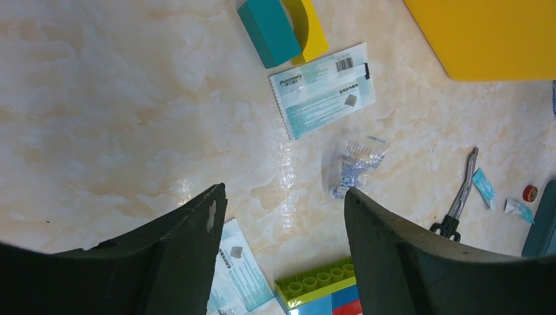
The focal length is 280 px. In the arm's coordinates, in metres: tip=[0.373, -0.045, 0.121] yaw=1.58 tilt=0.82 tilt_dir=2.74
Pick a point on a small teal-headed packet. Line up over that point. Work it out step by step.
Small teal-headed packet: pixel (481, 183)
Going straight down, the gripper lands at: (234, 164)
Offset right in the picture ~ 0.344 m
Offset up in the picture ~ -0.047 m
Picture right, in the arm's axes = (cos(yaw), sin(yaw)) = (cos(1.58), sin(1.58)) = (-0.009, 1.000)
Picture up, in the arm's axes = (-sin(yaw), cos(yaw)) = (-1.000, -0.009)
Move = offset right * picture right + offset up * picture up = 0.344 * (-0.009, 1.000) + (-0.047) * (-1.000, -0.009) = (0.044, 0.344) m
Target = tip + move = (0.373, -0.045) + (0.044, 0.344) = (0.417, 0.299) m
Distance to move = sqrt(0.044**2 + 0.344**2) = 0.347 m
Already lined up (within 0.02 m)? 0.347 >= 0.02, so no
